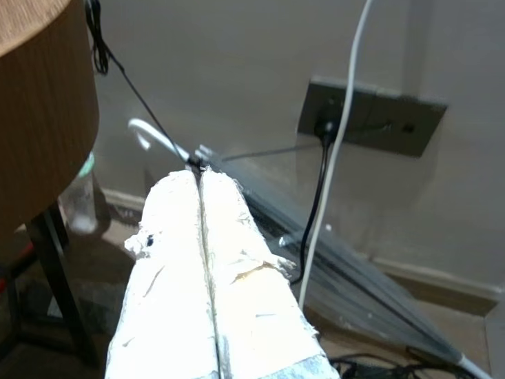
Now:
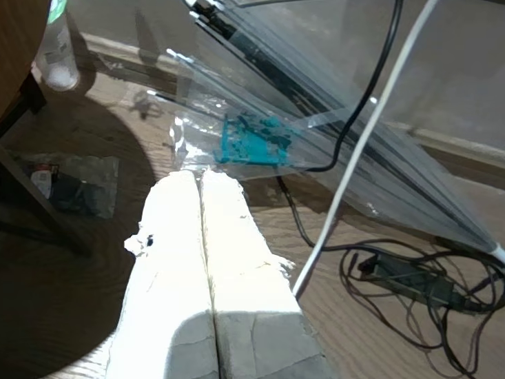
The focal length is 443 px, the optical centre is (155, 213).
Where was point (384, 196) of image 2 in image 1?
[350, 306]
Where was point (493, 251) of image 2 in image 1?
[460, 362]
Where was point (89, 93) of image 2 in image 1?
[104, 236]
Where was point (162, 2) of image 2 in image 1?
[164, 162]
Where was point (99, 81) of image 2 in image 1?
[113, 227]
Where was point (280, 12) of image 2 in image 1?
[250, 166]
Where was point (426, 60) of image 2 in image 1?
[362, 198]
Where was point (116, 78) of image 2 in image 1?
[126, 224]
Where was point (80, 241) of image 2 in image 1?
[91, 348]
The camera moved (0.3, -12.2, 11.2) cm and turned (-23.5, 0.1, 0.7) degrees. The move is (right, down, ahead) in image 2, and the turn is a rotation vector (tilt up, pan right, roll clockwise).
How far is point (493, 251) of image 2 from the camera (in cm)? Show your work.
Match in image 1: (460, 362)
Lens distortion: too large to triangulate
Depth by eye ~ 62.6 cm
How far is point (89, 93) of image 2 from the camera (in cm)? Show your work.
Match in image 1: (104, 236)
Lens distortion: small
Without the rotation = (104, 236) rotated by (23.5, -0.1, -0.7) degrees = (99, 48)
Shift in y = 48 - 93 = -45 px
Pixels from centre = 48 - 213 = -165 px
Depth = (focal length * move down - pixels from centre * move ahead) / shift = (443 * (-12.2) - (-165) * 11.2) / (-45) = (-5404.6 - (-1848)) / (-45) = -3556.6 / (-45) = 79.0 cm
